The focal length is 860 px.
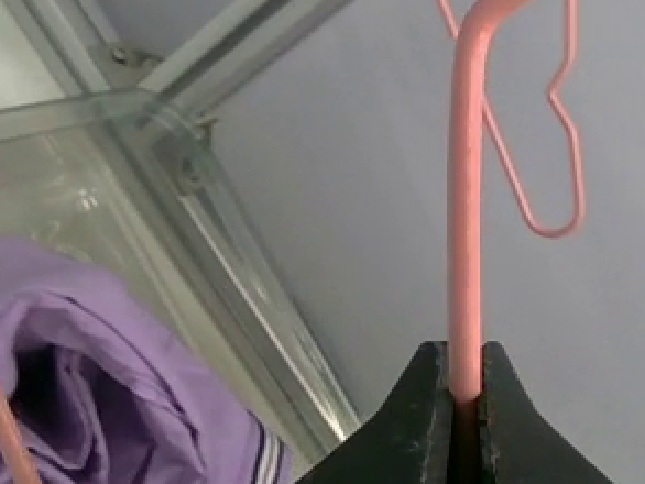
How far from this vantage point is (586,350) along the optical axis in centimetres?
53.6

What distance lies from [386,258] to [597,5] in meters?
0.224

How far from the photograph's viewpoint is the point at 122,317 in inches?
13.71

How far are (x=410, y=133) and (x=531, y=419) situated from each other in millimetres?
451

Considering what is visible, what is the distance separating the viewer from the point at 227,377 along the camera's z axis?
631 millimetres

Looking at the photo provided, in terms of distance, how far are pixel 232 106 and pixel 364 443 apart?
1.738 ft

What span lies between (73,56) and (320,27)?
0.616 feet

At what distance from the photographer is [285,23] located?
20.73 inches

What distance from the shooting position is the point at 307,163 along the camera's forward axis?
59.7cm

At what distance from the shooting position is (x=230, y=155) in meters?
0.629

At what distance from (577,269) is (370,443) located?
0.444 m

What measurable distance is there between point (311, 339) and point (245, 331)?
0.169 ft

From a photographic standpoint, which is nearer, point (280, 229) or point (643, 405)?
point (643, 405)

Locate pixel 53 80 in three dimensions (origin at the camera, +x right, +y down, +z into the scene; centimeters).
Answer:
(-18.7, -11.4, 64.4)

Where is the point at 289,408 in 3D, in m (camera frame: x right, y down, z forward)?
(-0.023, 0.123, 0.645)

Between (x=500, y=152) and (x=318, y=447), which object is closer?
(x=500, y=152)

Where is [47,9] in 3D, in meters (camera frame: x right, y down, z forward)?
(-0.187, -0.160, 0.629)

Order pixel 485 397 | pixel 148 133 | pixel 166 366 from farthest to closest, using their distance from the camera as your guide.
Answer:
pixel 148 133
pixel 166 366
pixel 485 397

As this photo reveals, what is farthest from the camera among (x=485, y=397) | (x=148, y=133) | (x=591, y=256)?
(x=148, y=133)

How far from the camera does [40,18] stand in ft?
2.087

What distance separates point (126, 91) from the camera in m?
0.581

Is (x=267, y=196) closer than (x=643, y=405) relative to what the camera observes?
No

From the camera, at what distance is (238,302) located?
0.635 metres
